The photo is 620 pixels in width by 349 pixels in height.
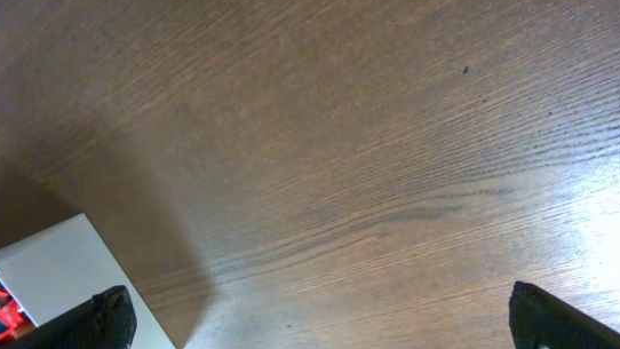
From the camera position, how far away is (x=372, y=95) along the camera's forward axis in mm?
258

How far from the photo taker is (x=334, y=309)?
0.34m

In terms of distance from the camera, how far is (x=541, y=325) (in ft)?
0.27

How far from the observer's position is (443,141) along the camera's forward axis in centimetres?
25.8

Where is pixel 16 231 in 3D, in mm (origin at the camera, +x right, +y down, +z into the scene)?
(-327, 64, 412)

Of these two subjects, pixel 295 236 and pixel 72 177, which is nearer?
pixel 295 236

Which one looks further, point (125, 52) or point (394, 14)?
point (125, 52)

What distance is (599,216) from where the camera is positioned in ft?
0.82

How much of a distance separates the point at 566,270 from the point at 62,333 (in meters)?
0.31

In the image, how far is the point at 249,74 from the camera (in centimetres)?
27.6

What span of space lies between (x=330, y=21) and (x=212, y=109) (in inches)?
4.50

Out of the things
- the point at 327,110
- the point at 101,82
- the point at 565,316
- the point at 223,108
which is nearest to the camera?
the point at 565,316

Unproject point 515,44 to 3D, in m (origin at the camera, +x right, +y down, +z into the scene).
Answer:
(0.126, -0.080, 0.225)

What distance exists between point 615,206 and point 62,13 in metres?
0.44

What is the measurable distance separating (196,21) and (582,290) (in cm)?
34.8

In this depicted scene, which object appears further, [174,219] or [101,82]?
[174,219]

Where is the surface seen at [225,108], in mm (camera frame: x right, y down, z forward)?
(-66, -52, 291)

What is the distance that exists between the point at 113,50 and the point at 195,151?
0.337ft

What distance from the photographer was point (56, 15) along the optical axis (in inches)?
11.79

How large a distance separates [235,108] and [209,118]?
0.080 feet

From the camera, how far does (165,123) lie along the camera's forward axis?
12.21 inches

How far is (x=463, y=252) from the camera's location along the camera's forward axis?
11.18 inches

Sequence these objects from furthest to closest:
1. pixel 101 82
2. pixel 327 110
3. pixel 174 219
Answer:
pixel 174 219
pixel 101 82
pixel 327 110
